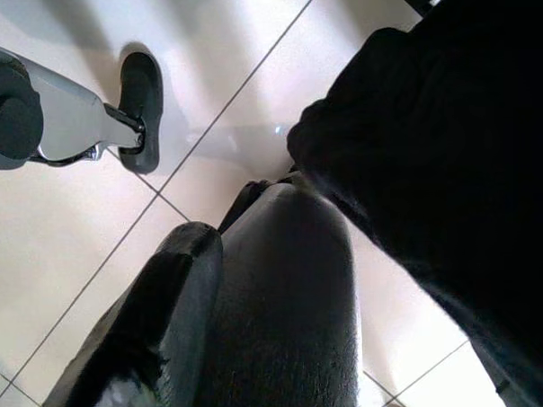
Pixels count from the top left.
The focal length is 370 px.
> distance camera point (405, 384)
Its depth is about 75.2 cm.
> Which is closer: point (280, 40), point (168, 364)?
Point (168, 364).
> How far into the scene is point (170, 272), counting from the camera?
6.7 cm.
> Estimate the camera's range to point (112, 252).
Somewhere near 69.3 cm.
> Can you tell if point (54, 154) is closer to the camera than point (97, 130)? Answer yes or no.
yes
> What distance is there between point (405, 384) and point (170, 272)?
approx 83.1 cm
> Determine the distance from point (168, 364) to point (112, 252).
I get 69.9 cm.
